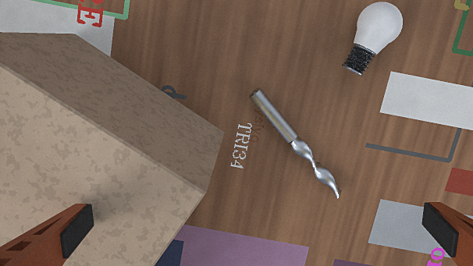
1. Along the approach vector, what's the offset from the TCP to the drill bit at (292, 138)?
6.4 cm more.
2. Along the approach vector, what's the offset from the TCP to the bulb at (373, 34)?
5.6 cm more.
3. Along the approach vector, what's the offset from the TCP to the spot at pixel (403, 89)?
7.2 cm more.
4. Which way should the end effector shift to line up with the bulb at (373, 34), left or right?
Right!
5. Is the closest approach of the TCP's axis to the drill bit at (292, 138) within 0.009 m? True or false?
false
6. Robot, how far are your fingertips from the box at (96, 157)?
The box at (96, 157) is 5.4 cm away.
